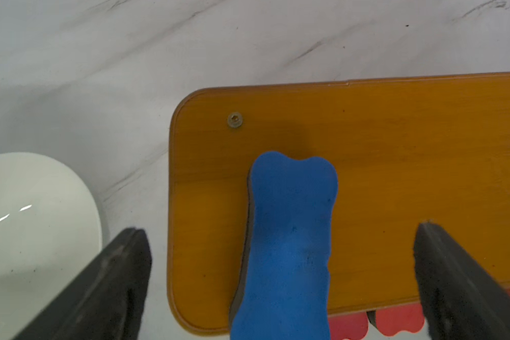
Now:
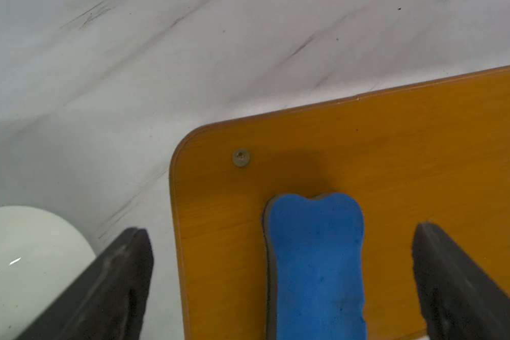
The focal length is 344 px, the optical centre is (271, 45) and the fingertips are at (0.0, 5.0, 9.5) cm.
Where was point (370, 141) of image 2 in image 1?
[355, 122]
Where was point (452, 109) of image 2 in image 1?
[437, 104]
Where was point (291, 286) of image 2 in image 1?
[264, 230]
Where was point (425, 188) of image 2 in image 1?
[403, 171]
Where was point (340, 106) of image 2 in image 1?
[330, 88]
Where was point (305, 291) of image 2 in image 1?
[277, 237]
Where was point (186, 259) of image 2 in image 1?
[176, 201]
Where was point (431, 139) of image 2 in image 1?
[413, 128]
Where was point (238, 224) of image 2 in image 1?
[226, 178]
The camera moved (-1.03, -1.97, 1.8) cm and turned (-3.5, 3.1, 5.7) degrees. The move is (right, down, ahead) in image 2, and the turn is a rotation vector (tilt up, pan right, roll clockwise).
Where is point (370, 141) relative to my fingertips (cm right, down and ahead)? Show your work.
In image 1: (355, 122)
Lens distortion: small
With the camera's turn undone = (355, 122) rotated by (3.5, -3.1, -5.7) degrees = (341, 92)
Parallax in y = 92 − 141 = -49 px
Pixels from centre = 92 − 45 = 47 px
Depth = (focal length × move down − pixels from centre × move ahead) / parallax = (344 × (-1.97) − 47 × 1.8) / (-49) = (-677.68 − 84.6) / (-49) = -762.28 / (-49) = 15.6 cm
Right of the camera ≈ 4.5 cm
Down from the camera ≈ 4.1 cm
From the fingertips = (right, down, depth) − fingertips = (4.5, 4.1, 15.6) − (0.0, 5.0, 9.5) = (4.5, -0.9, 6.1) cm
Between the fingers? no
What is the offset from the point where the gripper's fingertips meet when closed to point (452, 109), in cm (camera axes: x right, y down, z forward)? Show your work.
In image 1: (437, 104)
Lens distortion: small
With the camera's turn undone = (437, 104) rotated by (3.5, -3.1, -5.7) degrees = (417, 66)
Parallax in y = 66 − 109 = -43 px
Pixels from centre = 66 − 45 = 21 px
Depth = (focal length × move down − pixels from centre × move ahead) / parallax = (344 × (-1.97) − 21 × 1.8) / (-43) = (-677.68 − 37.8) / (-43) = -715.48 / (-43) = 16.6 cm
Right of the camera ≈ 8.7 cm
Down from the camera ≈ 2.9 cm
From the fingertips = (right, down, depth) − fingertips = (8.7, 2.9, 16.6) − (0.0, 5.0, 9.5) = (8.7, -2.1, 7.1) cm
Between the fingers? no
